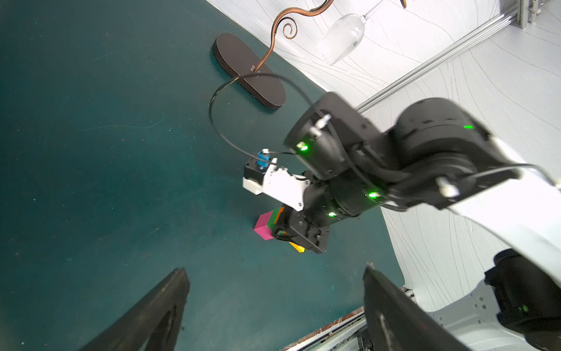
Operator: In order to align with the pink brick, should the arm translate left or right?
Robot: left
Operator: how far do I still have to push forward to be even with the pink brick
Robot: 19.5 cm
